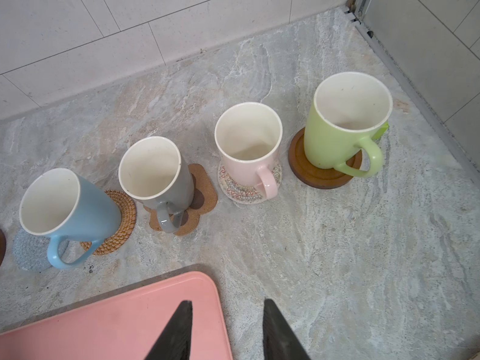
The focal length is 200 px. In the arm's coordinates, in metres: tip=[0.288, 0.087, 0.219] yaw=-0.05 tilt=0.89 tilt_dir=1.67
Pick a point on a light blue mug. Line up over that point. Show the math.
Light blue mug: at (68, 220)
Spot straight below the gripper: (252, 296)
Error right in the picture ≈ -0.207 m
Error up in the picture ≈ 0.077 m
Picture right, in the arm's axes = (cos(yaw), sin(yaw)) = (cos(-0.05), sin(-0.05)) = (0.999, -0.050)
Picture up, in the arm's axes = (-sin(yaw), cos(yaw)) = (0.050, 0.999)
Move = error right × picture right + error up × picture up = -0.207 × (0.999, -0.050) + 0.077 × (0.050, 0.999) = (-0.203, 0.087) m
New position = tip + move = (0.288, 0.087) + (-0.203, 0.087) = (0.085, 0.174) m
Distance to move = √((-0.203)² + 0.087²) = 0.221 m
Lined up to begin with (within 0.02 m)? 0.221 ≥ 0.02, so no
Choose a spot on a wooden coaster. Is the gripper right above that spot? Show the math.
Wooden coaster: at (319, 178)
Spot straight below the gripper: (252, 296)
Error right in the picture ≈ 0.111 m
Error up in the picture ≈ 0.155 m
Picture right, in the arm's axes = (cos(yaw), sin(yaw)) = (cos(-0.05), sin(-0.05)) = (0.999, -0.050)
Picture up, in the arm's axes = (-sin(yaw), cos(yaw)) = (0.050, 0.999)
Move = error right × picture right + error up × picture up = 0.111 × (0.999, -0.050) + 0.155 × (0.050, 0.999) = (0.119, 0.149) m
New position = tip + move = (0.288, 0.087) + (0.119, 0.149) = (0.407, 0.236) m
Distance to move = √(0.119² + 0.149²) = 0.191 m
Lined up (within 0.02 m)? 0.191 ≥ 0.02, so no
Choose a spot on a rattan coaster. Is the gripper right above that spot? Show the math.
Rattan coaster: at (113, 243)
Spot straight below the gripper: (252, 296)
Error right in the picture ≈ -0.225 m
Error up in the picture ≈ 0.071 m
Picture right, in the arm's axes = (cos(yaw), sin(yaw)) = (cos(-0.05), sin(-0.05)) = (0.999, -0.050)
Picture up, in the arm's axes = (-sin(yaw), cos(yaw)) = (0.050, 0.999)
Move = error right × picture right + error up × picture up = -0.225 × (0.999, -0.050) + 0.071 × (0.050, 0.999) = (-0.221, 0.082) m
New position = tip + move = (0.288, 0.087) + (-0.221, 0.082) = (0.067, 0.169) m
Distance to move = √((-0.221)² + 0.082²) = 0.236 m
Lined up (within 0.02 m)? 0.236 ≥ 0.02, so no
